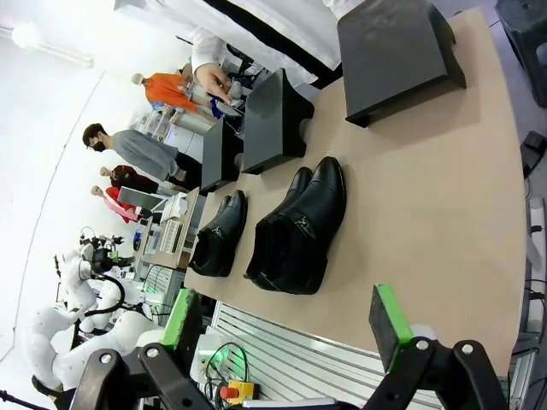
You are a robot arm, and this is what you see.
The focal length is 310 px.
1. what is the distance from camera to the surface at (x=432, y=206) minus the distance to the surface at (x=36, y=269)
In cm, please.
-328.7
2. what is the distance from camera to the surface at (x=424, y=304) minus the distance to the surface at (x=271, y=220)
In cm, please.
-20.4
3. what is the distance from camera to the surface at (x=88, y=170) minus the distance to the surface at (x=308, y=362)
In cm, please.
382.7
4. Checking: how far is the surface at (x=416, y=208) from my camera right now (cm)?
42.5
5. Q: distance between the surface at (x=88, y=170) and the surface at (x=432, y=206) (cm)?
534.1
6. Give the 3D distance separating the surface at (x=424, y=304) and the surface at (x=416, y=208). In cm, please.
14.2
